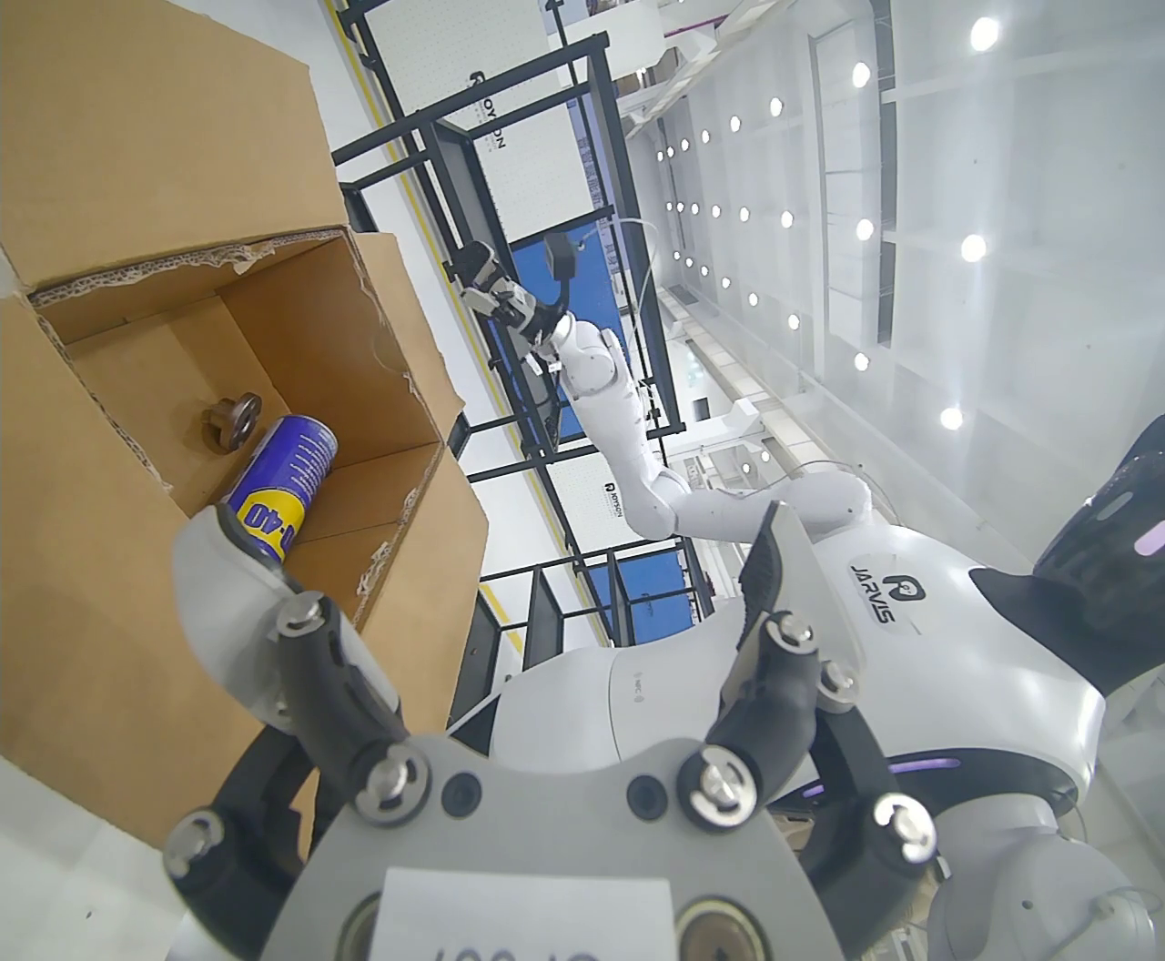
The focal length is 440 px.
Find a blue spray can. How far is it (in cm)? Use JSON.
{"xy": [281, 482], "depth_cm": 37.1}
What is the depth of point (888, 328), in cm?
453.7
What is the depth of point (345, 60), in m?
2.146
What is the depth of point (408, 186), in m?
2.693
